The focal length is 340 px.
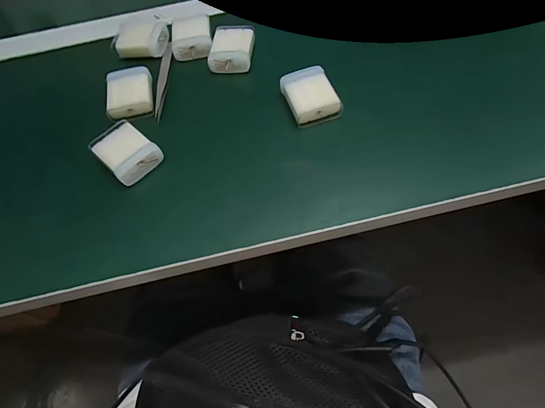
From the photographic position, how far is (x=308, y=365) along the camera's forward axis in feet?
0.953

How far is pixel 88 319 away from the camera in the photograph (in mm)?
955

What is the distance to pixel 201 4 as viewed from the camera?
0.399 meters

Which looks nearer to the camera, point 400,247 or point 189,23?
point 189,23

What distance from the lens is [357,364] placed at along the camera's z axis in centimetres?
29.1

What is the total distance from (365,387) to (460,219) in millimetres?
625

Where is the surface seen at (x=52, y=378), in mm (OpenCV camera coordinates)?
(-586, 463, 893)

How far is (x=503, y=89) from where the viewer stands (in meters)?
0.757

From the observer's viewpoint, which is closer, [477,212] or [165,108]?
[165,108]

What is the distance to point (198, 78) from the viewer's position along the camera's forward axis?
0.346 m

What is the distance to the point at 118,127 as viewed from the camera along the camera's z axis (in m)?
0.299

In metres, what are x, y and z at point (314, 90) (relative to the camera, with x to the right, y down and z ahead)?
(0.038, -0.101, 0.299)

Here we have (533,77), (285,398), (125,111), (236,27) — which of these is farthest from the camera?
(533,77)

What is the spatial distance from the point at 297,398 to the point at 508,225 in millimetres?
679

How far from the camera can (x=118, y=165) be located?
278mm

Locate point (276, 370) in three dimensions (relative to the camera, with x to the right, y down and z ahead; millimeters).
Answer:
(3, 147, 296)

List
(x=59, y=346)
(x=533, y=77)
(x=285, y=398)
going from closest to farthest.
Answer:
(x=285, y=398) → (x=533, y=77) → (x=59, y=346)

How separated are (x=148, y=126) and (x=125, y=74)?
0.061 m

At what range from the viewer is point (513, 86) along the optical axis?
74.2 centimetres

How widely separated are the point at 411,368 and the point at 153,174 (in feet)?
1.140

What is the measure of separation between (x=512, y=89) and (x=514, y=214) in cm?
27.7

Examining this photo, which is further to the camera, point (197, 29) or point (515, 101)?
point (515, 101)
